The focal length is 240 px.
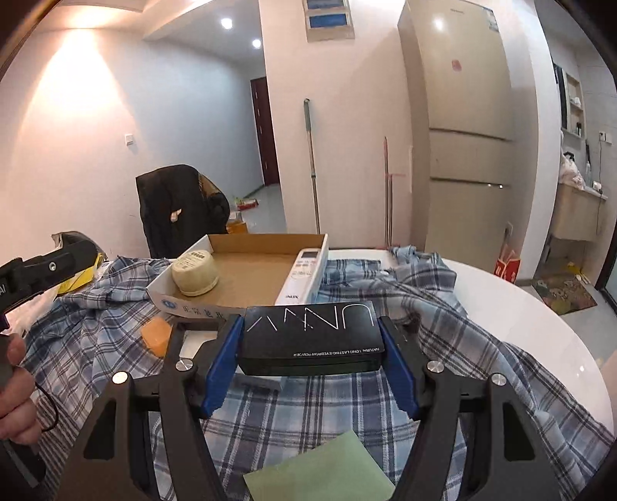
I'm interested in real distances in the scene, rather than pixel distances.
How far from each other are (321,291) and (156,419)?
0.844 feet

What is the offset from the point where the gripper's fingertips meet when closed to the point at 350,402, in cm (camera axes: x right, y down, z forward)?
(3.7, 9.3, 5.0)

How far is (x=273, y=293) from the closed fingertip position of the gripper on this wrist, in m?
0.201

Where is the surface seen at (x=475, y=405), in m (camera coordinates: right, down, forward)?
(0.059, 0.052, 0.055)

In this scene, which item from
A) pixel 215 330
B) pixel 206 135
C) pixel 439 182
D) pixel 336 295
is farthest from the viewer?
pixel 206 135

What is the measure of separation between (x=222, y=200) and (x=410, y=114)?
1342 mm

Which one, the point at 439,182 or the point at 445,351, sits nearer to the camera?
the point at 445,351

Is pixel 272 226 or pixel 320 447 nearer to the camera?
pixel 320 447

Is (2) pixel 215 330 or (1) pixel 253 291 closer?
(2) pixel 215 330

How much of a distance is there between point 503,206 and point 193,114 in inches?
121.86

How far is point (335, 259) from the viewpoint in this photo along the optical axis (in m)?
0.397

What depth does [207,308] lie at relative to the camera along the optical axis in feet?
0.853

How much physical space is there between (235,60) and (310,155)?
306.8 centimetres

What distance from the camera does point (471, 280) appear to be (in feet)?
1.005

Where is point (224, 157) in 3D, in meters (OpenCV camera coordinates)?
(-1.174, -1.416, 2.990)

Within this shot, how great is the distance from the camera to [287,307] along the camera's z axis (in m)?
0.117

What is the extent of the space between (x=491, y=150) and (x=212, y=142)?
9.897 ft

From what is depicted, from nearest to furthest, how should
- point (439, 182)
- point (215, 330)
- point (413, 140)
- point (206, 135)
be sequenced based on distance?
point (215, 330) → point (439, 182) → point (413, 140) → point (206, 135)

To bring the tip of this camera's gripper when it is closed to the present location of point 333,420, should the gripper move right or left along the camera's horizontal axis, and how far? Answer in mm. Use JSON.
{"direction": "right", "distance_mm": 21}

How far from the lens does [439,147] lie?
35.82 inches

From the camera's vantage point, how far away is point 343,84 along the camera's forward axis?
48.42 inches

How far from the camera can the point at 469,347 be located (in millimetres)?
166

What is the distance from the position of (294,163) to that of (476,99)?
1244 millimetres

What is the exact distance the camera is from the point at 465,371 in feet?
0.507

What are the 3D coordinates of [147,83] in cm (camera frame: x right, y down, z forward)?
(-154.4, -167.2, 141.0)

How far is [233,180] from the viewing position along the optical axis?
3302 millimetres

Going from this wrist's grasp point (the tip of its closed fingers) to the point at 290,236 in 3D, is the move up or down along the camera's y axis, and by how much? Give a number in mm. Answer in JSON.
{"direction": "up", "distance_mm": 71}
